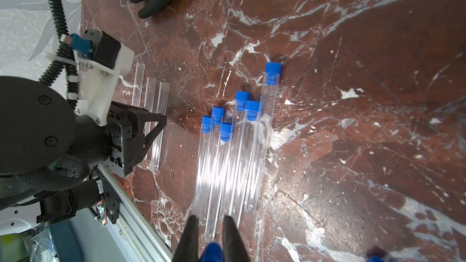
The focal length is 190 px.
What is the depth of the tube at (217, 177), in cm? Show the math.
Real size ≈ 16.8 cm
Opposite edges: (205, 240), (228, 122)
Size in the image = √((228 - 205)² + (240 - 122)²) = 120 px
Depth = focal length · real size / size in the image = 190 · 16.8 / 120 = 26.6 cm
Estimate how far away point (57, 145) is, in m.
0.117
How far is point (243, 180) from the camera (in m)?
0.225
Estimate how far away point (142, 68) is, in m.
0.356
